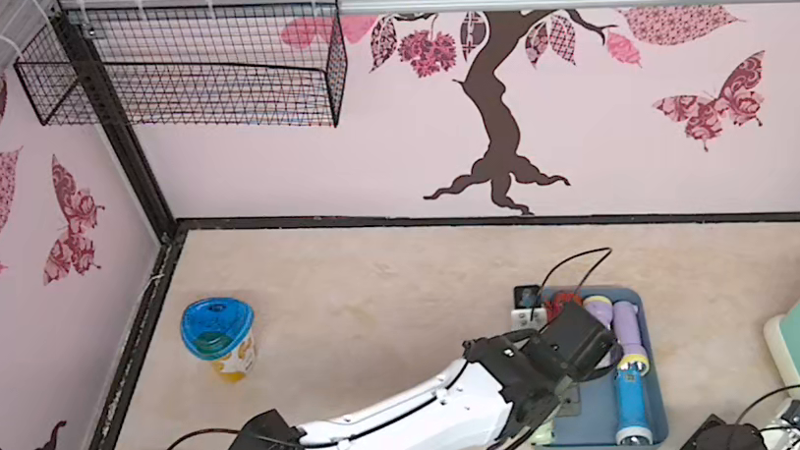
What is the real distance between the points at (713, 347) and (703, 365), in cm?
3.8
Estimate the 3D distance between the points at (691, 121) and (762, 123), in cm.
11.8
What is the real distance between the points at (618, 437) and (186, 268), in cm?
75.5
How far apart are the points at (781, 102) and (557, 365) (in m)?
0.721
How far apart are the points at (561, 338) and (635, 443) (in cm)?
33.8
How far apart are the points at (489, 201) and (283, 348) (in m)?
0.439
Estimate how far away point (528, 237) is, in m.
1.231
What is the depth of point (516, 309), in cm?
79.4
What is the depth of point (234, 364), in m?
0.981
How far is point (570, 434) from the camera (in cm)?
94.8
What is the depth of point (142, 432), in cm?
98.6
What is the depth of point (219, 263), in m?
1.190
